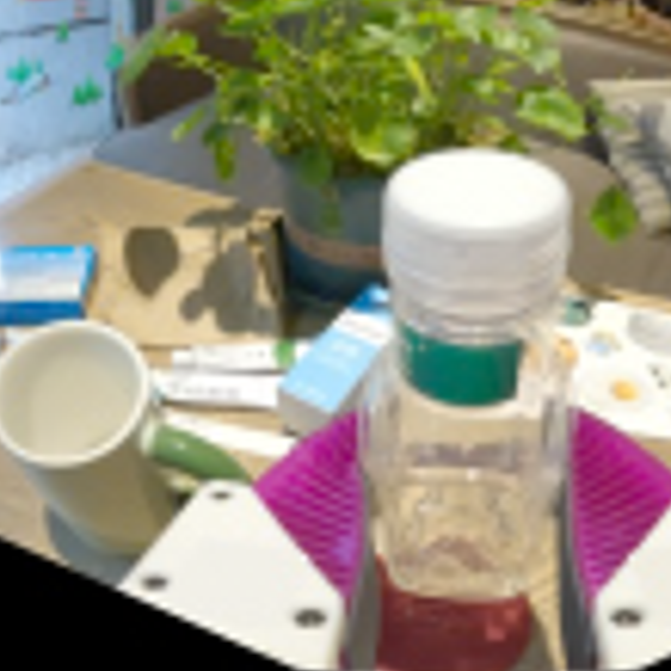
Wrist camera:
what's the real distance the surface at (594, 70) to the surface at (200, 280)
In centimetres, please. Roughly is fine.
roughly 114 centimetres
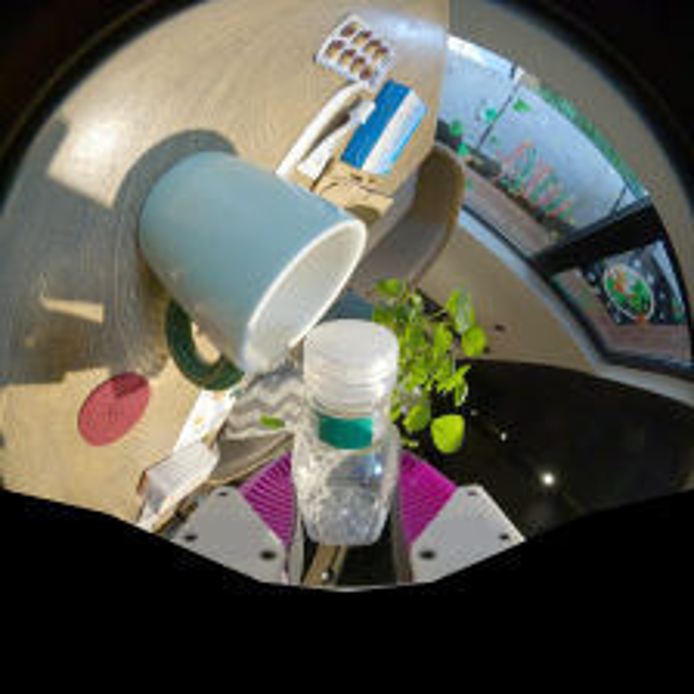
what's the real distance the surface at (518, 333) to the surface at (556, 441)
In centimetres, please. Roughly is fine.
roughly 144 centimetres
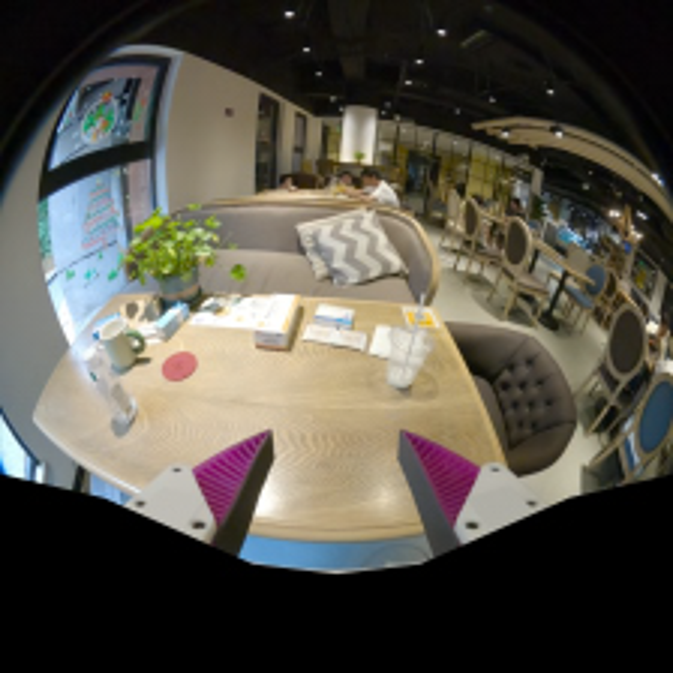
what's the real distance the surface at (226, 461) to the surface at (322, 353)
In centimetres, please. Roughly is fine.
roughly 47 centimetres
